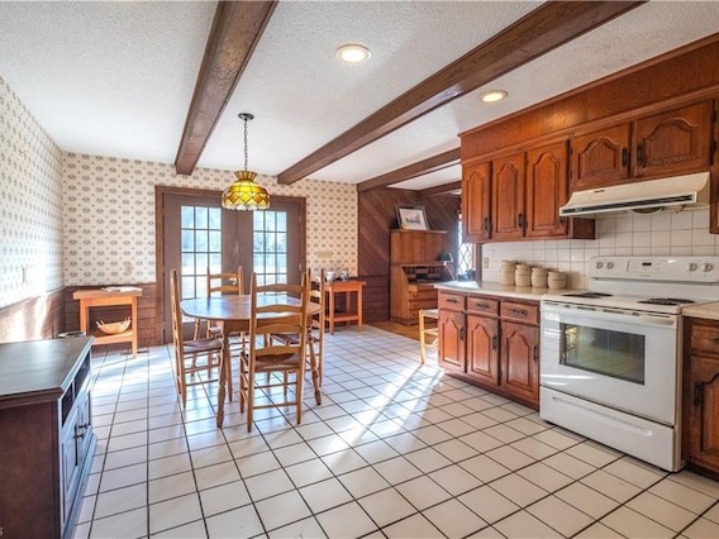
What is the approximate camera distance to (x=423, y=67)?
2459 millimetres

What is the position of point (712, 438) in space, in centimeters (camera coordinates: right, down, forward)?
(179, 86, 201)

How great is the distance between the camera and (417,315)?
6.31 m

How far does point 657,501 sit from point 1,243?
389 cm

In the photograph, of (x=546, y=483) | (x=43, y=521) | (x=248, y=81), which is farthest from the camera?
(x=248, y=81)

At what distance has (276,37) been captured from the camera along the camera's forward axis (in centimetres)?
209

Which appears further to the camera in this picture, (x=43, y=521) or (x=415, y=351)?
(x=415, y=351)

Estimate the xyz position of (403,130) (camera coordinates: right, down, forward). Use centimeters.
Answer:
(41, -132, 372)

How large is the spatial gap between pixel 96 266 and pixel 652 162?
5468 mm

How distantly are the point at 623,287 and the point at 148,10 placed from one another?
3331 millimetres

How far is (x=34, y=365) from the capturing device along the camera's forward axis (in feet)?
5.32

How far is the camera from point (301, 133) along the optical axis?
376 cm

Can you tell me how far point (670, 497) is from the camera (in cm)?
190

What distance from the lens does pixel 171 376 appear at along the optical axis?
3697 mm

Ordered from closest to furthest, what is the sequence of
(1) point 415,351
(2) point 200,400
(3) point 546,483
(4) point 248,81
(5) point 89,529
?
(5) point 89,529
(3) point 546,483
(4) point 248,81
(2) point 200,400
(1) point 415,351

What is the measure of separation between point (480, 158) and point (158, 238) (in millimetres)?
3955

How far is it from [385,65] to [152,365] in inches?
144

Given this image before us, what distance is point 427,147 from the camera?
4303 mm

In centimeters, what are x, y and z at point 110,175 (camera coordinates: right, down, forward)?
(-300, -114, 467)

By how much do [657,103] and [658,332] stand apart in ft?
4.62

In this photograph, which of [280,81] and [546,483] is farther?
[280,81]

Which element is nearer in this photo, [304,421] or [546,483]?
[546,483]

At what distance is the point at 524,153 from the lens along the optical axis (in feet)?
10.7
